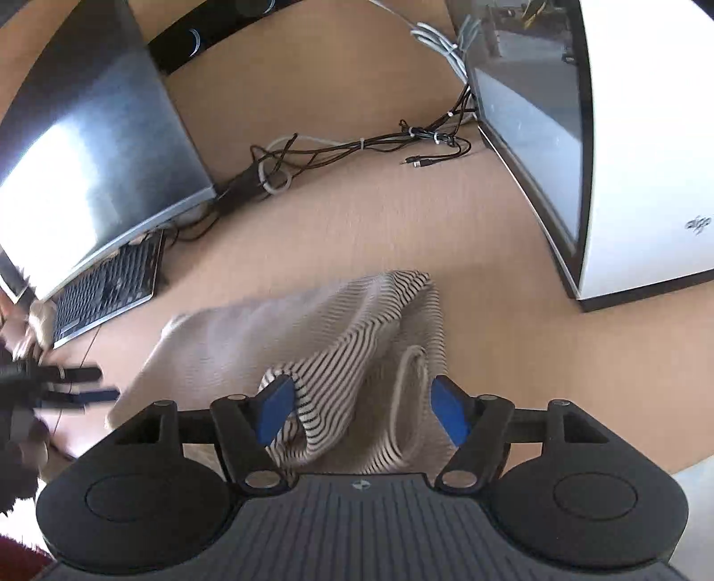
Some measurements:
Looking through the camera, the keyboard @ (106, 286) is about 499 millimeters away.
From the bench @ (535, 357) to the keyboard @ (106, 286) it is 683 millimeters.
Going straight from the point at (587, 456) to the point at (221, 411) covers 91 millimeters.
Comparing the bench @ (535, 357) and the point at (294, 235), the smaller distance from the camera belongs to the bench @ (535, 357).
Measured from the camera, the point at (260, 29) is 380 millimeters away.
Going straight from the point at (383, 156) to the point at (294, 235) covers 210 millimeters.
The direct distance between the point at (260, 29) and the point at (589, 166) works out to 519 millimeters.
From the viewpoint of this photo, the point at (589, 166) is 148 millimeters away.
